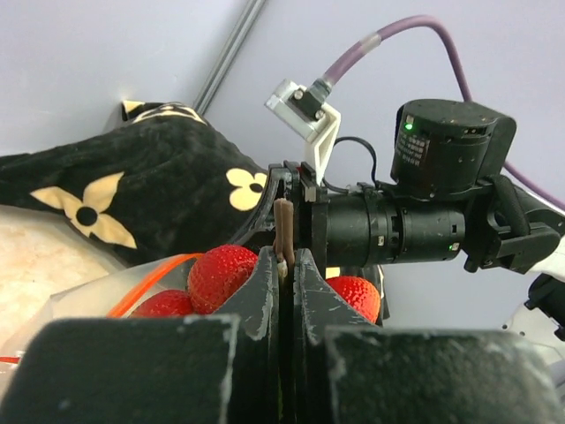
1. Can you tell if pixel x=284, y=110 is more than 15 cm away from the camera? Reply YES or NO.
YES
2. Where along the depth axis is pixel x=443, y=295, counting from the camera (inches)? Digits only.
29.4
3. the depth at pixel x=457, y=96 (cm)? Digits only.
66.8
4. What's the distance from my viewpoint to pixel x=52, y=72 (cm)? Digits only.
57.8
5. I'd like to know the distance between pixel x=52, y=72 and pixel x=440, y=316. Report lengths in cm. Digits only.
89.0
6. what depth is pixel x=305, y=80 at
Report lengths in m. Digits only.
0.798
